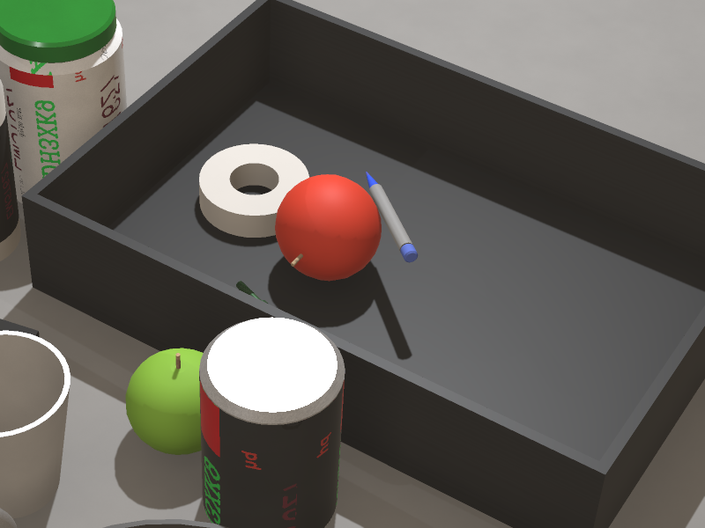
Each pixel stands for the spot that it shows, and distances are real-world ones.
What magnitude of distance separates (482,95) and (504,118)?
2.1cm

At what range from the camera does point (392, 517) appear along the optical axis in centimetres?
93.3

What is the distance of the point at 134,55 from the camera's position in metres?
1.229

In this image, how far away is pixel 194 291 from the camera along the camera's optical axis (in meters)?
0.963

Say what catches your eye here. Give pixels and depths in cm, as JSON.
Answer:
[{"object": "pen", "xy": [391, 220], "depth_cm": 102.5}]

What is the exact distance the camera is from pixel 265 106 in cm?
118.8

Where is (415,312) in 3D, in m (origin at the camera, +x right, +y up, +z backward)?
(0.039, -0.030, -1.045)

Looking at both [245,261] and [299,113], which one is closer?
[245,261]

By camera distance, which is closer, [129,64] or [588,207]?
[588,207]

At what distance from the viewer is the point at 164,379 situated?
0.927m

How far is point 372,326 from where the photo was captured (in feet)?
3.398

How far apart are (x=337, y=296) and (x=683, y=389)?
0.221m

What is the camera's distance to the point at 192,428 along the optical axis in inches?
36.46

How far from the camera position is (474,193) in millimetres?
1130

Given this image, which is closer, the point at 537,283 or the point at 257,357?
the point at 257,357

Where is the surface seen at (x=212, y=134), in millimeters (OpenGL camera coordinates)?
(-95, 89, -1163)

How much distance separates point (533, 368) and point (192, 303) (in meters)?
0.208

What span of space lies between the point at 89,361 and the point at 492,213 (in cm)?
28.5
